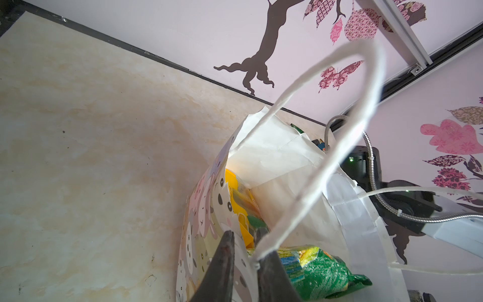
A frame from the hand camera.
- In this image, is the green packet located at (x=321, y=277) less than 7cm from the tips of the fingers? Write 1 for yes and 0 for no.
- 0
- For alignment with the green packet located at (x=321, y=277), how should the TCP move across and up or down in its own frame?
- right: 7.5cm / down: 9.1cm
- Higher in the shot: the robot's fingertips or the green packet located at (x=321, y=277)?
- the robot's fingertips
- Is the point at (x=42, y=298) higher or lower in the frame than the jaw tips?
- lower
